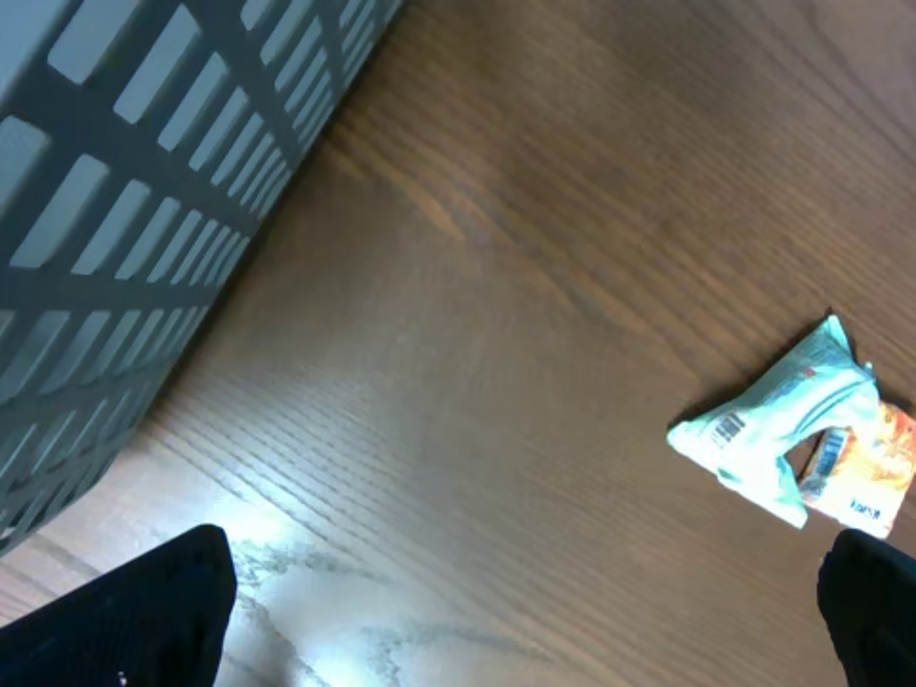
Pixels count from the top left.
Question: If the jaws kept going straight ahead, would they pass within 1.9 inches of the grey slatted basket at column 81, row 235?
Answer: nope

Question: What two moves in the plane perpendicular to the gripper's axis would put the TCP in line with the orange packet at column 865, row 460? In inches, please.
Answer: 7.9 inches to the right, then 5.8 inches down

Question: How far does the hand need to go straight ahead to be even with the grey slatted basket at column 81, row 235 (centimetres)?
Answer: 7.2 centimetres

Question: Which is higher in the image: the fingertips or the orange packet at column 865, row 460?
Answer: the orange packet at column 865, row 460

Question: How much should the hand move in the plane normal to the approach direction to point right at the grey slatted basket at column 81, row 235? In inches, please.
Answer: 4.1 inches to the left, then 1.2 inches up

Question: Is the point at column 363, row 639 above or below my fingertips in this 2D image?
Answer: below

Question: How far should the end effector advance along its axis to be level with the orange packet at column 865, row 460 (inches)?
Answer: 8.8 inches

